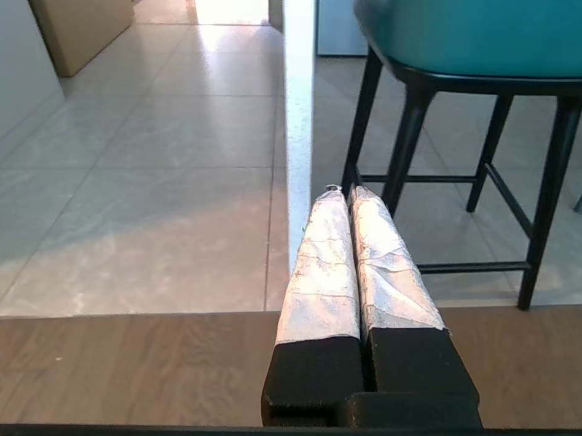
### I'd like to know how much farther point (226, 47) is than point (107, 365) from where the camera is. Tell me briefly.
The front-to-back separation from point (107, 365) back to point (226, 47) is 62.3 inches.

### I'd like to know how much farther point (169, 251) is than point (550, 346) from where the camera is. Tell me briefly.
The front-to-back separation from point (550, 346) back to point (169, 251) is 9.6 inches.

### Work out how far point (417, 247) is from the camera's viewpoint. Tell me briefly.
Seen from the camera, point (417, 247) lies at a depth of 42.9 inches.

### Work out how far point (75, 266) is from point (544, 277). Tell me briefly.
A string stretched from point (75, 266) to point (544, 277) would measure 47.5 inches.

